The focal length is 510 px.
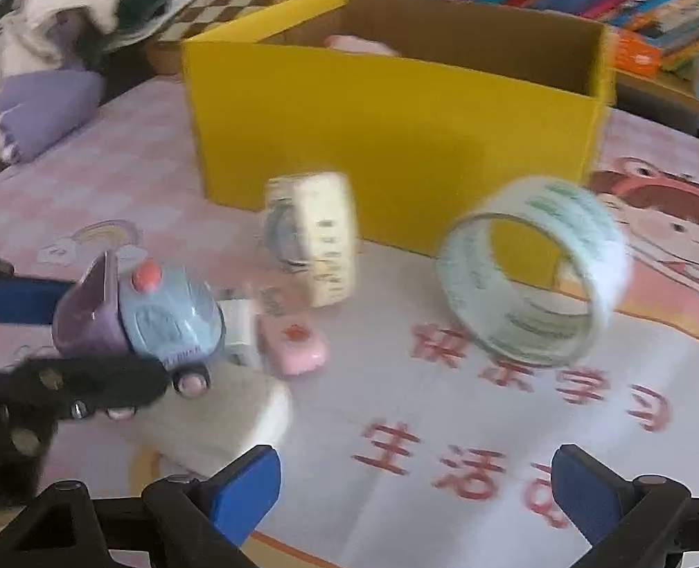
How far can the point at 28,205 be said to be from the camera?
374 millimetres

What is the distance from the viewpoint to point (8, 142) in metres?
0.446

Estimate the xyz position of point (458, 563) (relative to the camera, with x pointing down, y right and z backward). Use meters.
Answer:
(0.104, 0.039, -0.171)

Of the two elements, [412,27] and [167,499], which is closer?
[167,499]

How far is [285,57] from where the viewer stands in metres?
0.253

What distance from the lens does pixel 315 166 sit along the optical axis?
29.2cm

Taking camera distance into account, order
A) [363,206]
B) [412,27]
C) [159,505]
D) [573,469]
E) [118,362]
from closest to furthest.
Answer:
[159,505]
[573,469]
[118,362]
[363,206]
[412,27]

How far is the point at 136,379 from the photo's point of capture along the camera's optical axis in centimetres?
15.4

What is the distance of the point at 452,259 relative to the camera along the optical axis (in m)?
0.246

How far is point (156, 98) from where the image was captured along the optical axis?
51.6 cm

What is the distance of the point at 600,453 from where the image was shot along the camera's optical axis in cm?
20.1

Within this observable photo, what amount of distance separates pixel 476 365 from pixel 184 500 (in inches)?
7.21

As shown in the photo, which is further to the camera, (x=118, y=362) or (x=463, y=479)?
(x=463, y=479)

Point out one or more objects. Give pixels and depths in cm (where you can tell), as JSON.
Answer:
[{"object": "upright clear tape roll", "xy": [535, 271]}, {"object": "open yellow box", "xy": [403, 125], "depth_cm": 25.1}, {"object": "cream watch", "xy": [320, 243], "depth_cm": 21.0}, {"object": "white block", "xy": [216, 423], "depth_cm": 19.3}]

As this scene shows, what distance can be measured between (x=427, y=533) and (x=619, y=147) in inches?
15.60

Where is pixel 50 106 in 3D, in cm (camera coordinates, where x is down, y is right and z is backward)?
(-18.1, -30.1, -43.4)

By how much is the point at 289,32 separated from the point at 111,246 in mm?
202

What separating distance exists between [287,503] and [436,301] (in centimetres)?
13.4
